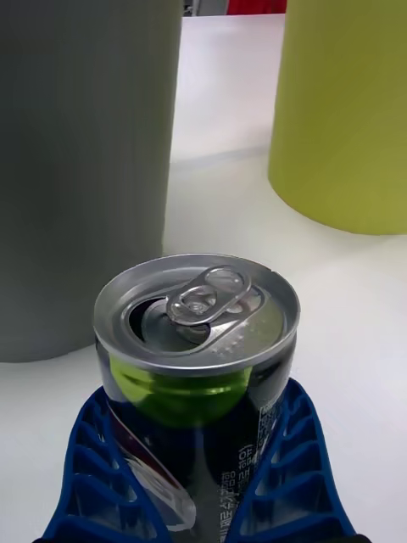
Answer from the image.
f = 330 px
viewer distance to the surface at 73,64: 9.6 cm
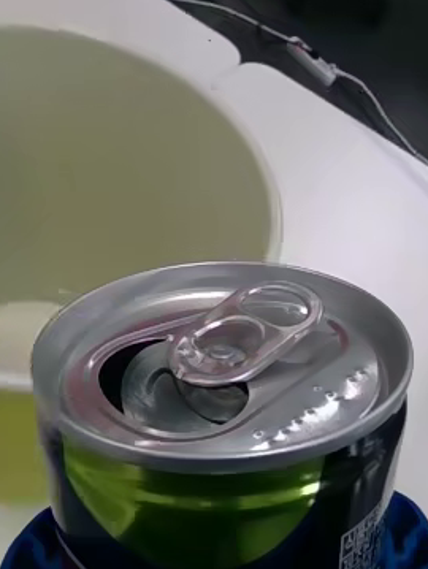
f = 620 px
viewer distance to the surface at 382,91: 224.5 cm
